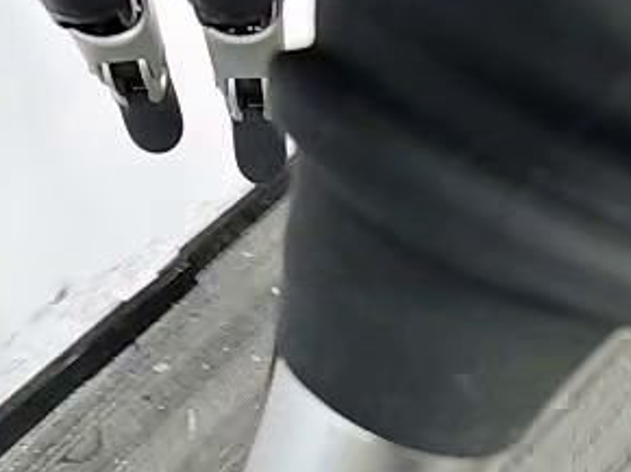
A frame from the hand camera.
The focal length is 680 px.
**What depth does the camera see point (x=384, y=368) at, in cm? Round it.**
~8 centimeters

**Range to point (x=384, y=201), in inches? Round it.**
~3 inches

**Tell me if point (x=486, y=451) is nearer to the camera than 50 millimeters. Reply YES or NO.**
NO

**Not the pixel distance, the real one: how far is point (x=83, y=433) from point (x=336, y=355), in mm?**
~564 millimeters

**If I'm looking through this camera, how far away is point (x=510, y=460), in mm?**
~591 millimeters

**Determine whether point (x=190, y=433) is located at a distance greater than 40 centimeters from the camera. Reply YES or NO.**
YES

